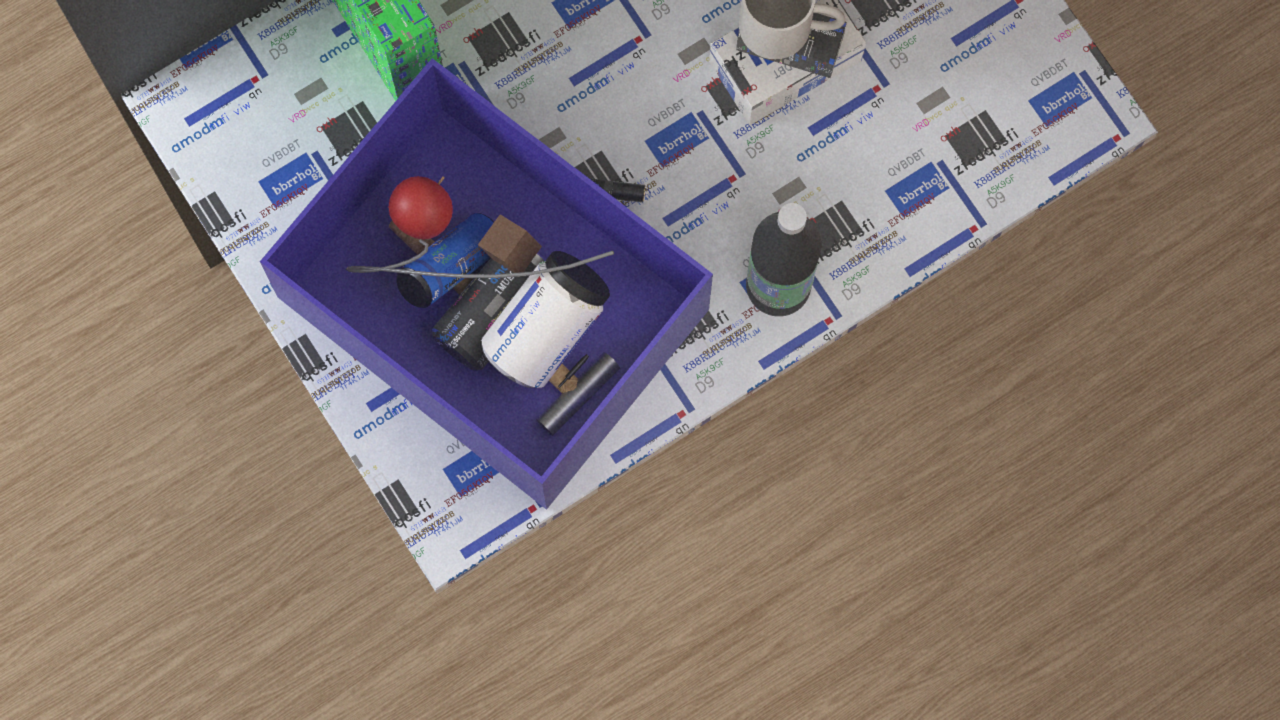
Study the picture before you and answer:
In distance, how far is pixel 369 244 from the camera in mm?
3407

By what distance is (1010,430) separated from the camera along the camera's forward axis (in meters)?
4.20

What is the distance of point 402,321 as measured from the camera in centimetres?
338.8

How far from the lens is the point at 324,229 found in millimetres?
3349

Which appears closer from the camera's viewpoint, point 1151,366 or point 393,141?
point 393,141

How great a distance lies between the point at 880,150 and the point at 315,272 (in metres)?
0.68

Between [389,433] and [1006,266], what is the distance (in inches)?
48.29

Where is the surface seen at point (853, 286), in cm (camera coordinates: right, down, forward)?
(24.8, -8.5, 340.1)

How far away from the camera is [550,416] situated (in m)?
3.34

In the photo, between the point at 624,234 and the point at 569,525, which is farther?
the point at 569,525

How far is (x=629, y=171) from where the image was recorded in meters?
3.43

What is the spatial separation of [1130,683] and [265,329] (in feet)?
4.37

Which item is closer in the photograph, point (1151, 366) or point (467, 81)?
point (467, 81)

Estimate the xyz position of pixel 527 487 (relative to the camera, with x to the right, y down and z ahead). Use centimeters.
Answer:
(-12.6, 14.3, 329.1)

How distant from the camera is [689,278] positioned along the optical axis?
3.30 meters

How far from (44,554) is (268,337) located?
17.39 inches

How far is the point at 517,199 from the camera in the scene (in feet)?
11.22
